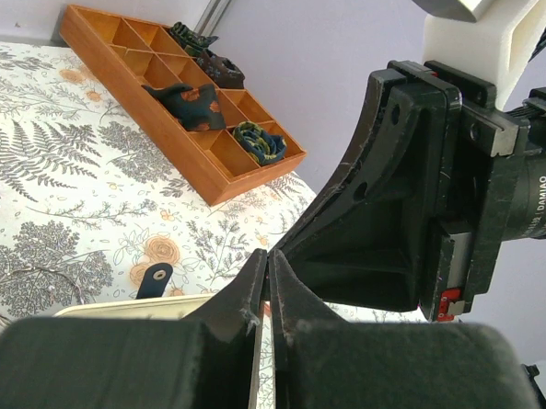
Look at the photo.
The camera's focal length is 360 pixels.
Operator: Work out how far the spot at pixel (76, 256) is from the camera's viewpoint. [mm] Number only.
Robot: 318
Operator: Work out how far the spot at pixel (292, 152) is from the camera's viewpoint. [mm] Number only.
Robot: 670
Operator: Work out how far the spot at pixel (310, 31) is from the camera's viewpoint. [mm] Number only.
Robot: 681
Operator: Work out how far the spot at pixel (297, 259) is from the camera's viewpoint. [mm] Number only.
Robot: 169
